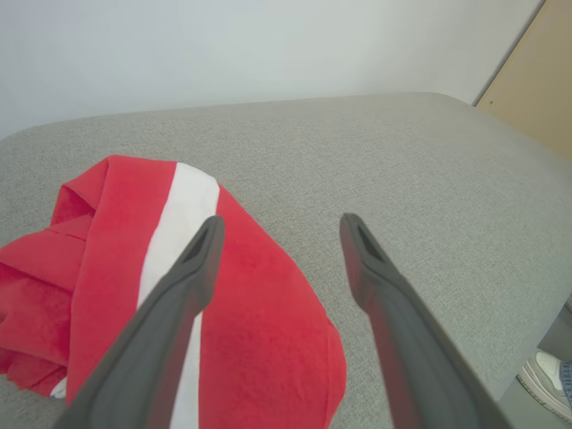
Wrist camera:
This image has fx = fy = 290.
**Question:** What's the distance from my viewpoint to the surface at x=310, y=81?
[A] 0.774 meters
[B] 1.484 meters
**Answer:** [A] 0.774 meters

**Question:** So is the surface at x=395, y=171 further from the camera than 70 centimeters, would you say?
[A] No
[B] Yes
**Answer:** [A] No

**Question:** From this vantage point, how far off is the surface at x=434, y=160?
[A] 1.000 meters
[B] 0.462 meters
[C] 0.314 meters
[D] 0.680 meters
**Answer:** [B] 0.462 meters

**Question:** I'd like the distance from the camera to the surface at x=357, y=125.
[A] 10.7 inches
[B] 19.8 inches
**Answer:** [B] 19.8 inches

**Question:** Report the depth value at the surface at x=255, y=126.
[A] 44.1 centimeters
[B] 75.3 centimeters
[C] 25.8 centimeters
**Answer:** [A] 44.1 centimeters

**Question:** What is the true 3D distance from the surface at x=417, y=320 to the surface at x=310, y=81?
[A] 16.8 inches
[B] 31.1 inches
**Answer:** [B] 31.1 inches

